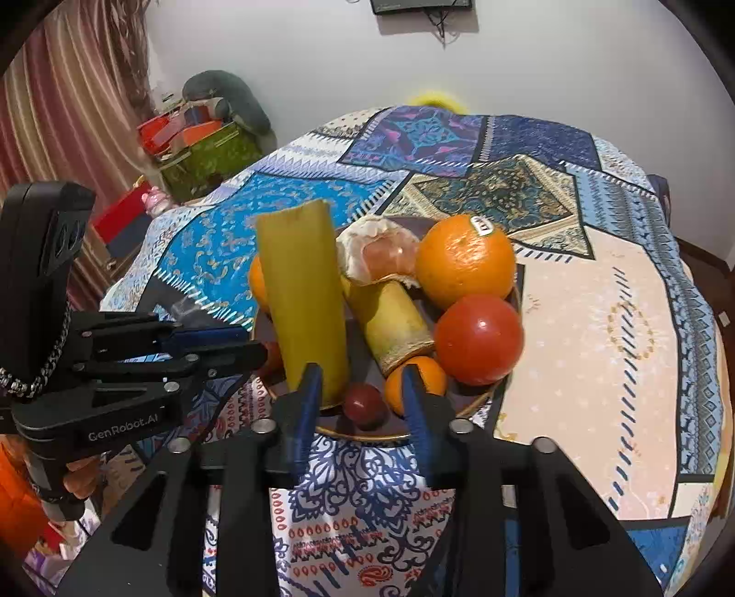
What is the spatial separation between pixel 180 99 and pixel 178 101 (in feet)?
0.050

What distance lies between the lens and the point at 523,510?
54 mm

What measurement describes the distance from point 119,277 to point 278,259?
1.019 meters

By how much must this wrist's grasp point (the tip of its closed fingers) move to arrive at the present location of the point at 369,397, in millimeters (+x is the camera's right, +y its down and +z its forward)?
(4, 12, 14)

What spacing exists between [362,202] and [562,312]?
0.236 m

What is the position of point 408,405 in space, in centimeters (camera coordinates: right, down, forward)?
(1.9, 3.9, 10.4)

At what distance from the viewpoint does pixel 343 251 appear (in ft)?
0.468

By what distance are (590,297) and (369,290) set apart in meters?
0.182

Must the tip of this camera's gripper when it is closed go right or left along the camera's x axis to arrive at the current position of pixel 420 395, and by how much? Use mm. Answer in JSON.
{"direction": "right", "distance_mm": 21}

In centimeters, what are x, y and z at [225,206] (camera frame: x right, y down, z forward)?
(-17.9, -13.2, 33.7)

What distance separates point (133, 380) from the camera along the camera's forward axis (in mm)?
89

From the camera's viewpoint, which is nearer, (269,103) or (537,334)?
(537,334)

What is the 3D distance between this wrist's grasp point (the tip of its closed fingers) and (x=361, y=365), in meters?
0.055

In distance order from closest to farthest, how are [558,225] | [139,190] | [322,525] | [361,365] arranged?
[322,525]
[361,365]
[558,225]
[139,190]

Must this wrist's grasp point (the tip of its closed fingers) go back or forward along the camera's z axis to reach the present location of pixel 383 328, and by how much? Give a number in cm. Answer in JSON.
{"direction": "forward", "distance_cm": 3.1}

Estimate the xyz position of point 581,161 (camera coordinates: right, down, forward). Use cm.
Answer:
(33.6, -21.6, 28.9)

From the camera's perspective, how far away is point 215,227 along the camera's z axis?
0.310m

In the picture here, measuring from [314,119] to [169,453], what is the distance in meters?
1.526

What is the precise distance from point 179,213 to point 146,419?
0.389 metres

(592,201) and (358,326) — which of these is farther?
(592,201)

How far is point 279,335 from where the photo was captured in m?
0.138

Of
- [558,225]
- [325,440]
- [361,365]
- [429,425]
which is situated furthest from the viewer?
[558,225]

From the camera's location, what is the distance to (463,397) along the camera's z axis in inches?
5.61

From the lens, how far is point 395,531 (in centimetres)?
11.3

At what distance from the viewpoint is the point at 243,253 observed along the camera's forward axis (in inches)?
11.35

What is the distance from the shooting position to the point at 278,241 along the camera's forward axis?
114mm

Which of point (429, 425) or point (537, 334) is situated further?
point (537, 334)
